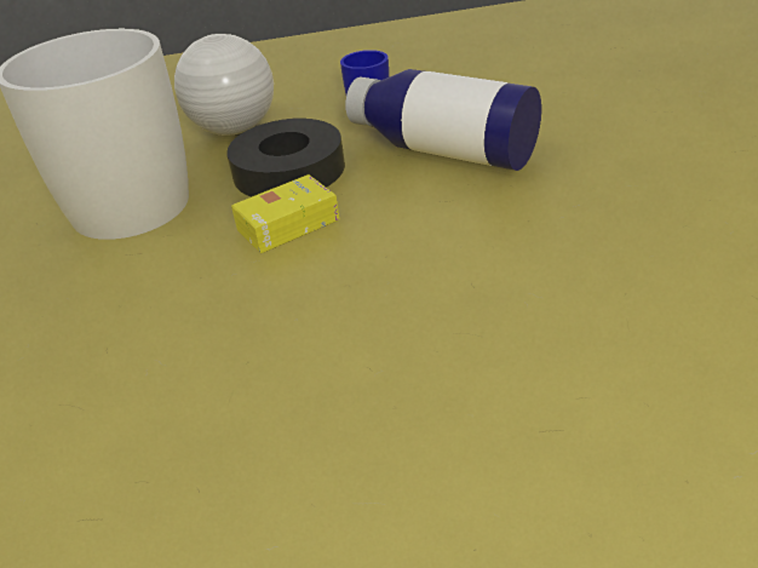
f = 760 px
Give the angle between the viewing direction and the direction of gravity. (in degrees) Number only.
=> 53
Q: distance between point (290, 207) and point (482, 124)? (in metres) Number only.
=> 0.119
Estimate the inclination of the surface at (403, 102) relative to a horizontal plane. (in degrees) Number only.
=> 54
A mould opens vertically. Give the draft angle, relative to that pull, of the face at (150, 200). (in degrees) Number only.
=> 8
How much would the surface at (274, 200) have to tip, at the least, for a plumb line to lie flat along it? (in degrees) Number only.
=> 90
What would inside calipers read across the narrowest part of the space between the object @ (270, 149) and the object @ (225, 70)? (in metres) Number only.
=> 0.013
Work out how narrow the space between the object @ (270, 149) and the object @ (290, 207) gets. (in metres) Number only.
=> 0.007
